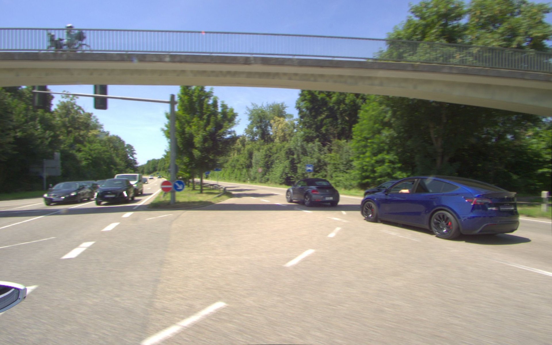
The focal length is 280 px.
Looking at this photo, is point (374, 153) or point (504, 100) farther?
point (374, 153)

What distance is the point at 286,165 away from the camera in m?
42.7

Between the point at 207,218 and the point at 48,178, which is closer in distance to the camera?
the point at 207,218

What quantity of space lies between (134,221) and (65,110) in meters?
66.1

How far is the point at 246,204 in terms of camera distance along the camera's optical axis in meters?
15.7

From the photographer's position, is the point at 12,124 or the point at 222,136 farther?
the point at 12,124

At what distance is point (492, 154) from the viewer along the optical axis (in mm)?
29750

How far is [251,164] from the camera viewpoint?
197ft

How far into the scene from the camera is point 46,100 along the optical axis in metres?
15.2

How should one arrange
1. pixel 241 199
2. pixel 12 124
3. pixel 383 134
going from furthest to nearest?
pixel 12 124, pixel 383 134, pixel 241 199

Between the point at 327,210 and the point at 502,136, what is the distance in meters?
22.0

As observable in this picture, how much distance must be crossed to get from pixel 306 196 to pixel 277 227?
6.65 metres

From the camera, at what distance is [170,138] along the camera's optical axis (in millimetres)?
22462

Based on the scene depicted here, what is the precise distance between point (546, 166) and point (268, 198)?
85.4 ft

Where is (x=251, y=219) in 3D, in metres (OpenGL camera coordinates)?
(-0.88, -1.45, -10.20)

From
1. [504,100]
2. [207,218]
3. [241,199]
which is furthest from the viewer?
[241,199]

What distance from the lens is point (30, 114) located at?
39351 millimetres

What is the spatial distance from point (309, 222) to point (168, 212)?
6242 mm

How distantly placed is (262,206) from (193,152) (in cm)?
981

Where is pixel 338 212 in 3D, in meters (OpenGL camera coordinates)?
(2.82, -1.50, -12.81)

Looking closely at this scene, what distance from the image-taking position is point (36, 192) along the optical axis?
30.0m

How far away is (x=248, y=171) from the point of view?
196ft

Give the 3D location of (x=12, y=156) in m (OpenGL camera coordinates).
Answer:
(-30.98, 2.42, -33.14)
